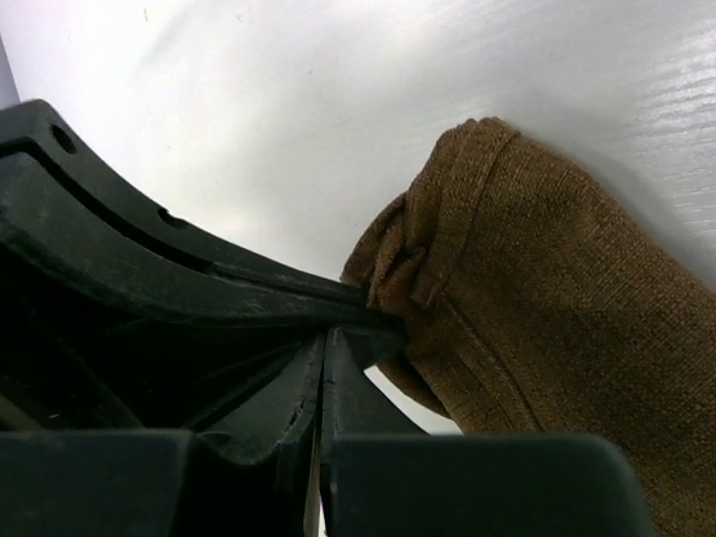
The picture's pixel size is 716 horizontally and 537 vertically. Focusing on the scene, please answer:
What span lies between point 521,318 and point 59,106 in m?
0.543

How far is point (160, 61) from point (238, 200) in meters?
0.114

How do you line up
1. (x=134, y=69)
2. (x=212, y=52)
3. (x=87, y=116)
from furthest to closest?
(x=87, y=116)
(x=134, y=69)
(x=212, y=52)

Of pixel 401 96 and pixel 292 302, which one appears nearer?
pixel 292 302

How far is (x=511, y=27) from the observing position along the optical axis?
14.7cm

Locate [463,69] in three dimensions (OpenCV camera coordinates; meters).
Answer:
(0.033, -0.063, 0.161)

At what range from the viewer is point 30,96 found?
23.31 inches

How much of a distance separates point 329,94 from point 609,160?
11.7 cm

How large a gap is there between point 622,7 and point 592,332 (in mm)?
80

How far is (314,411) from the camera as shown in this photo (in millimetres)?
87

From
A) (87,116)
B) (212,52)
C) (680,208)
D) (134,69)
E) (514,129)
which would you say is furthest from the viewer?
(87,116)

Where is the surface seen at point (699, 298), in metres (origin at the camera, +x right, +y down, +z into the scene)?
(0.079, 0.007, 0.118)

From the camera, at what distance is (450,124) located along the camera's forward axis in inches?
6.69

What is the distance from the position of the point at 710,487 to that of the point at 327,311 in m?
0.103

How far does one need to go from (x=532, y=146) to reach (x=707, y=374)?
0.230ft

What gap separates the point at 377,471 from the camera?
1.27 inches

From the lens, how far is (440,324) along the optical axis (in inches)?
6.53

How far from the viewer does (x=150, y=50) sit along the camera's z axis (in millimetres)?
329

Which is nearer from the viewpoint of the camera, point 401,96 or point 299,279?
point 299,279

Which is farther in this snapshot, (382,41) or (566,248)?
(382,41)

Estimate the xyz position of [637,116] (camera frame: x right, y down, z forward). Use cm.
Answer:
(7.0, -3.8, 12.8)

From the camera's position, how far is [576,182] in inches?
5.19

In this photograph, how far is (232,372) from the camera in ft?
0.459
